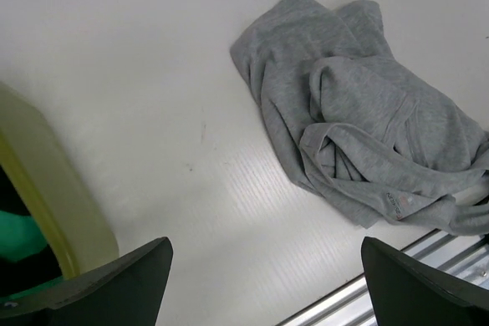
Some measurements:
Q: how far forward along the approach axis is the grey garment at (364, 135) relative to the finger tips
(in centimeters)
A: 19.0 centimeters
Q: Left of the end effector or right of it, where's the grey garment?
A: right
